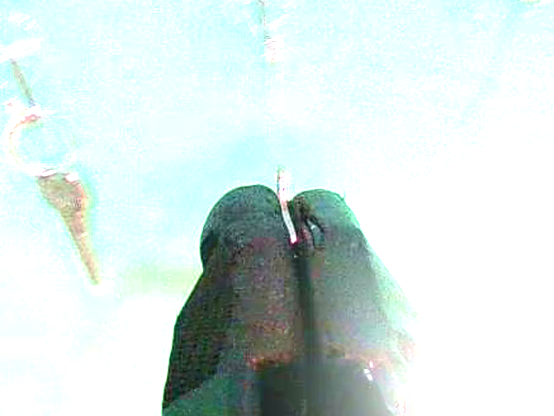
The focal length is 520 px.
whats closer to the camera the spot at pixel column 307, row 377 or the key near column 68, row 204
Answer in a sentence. Of the key near column 68, row 204 and the spot at pixel column 307, row 377, the one nearer the lens is the spot at pixel column 307, row 377.
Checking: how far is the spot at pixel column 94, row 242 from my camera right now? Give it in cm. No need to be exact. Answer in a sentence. Relative to the camera, the spot at pixel column 94, row 242 sits at a depth of 20 centimeters.
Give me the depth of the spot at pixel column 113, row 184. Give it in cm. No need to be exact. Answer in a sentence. The z-distance from the camera to the spot at pixel column 113, row 184 is 19 centimeters.
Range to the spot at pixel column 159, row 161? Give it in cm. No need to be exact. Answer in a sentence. The spot at pixel column 159, row 161 appears at a camera distance of 19 centimeters.
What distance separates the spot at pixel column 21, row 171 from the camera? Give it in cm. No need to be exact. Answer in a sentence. The depth of the spot at pixel column 21, row 171 is 18 centimeters.
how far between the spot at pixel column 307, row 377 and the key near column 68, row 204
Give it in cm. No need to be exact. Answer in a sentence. The real-world distance between the spot at pixel column 307, row 377 and the key near column 68, row 204 is approximately 15 centimeters.
